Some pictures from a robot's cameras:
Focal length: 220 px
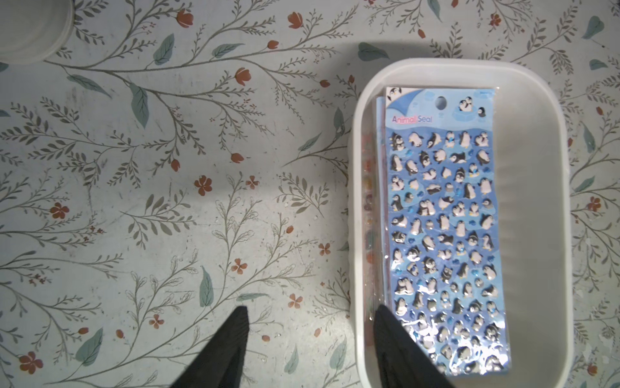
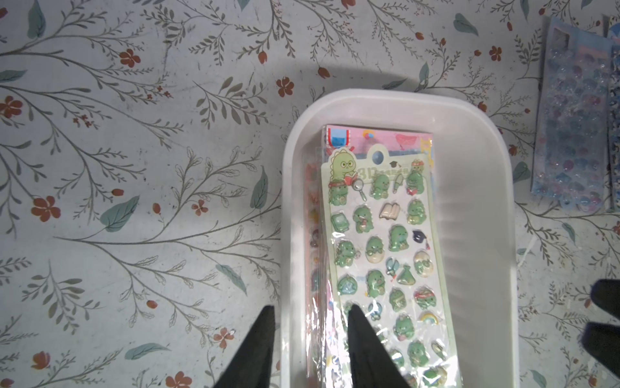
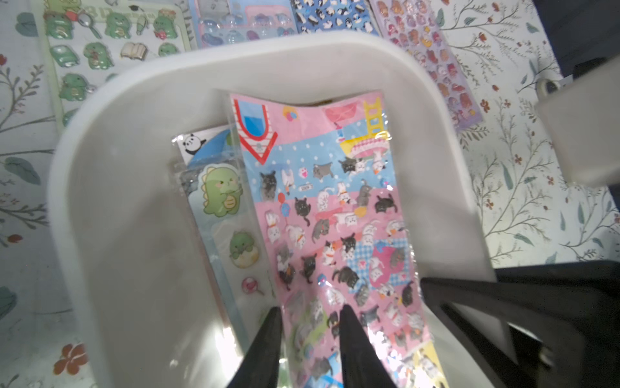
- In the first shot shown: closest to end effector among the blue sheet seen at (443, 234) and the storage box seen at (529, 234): blue sheet
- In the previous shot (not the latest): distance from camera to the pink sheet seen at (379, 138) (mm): 171
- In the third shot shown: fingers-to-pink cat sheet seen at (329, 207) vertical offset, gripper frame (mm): 32 up
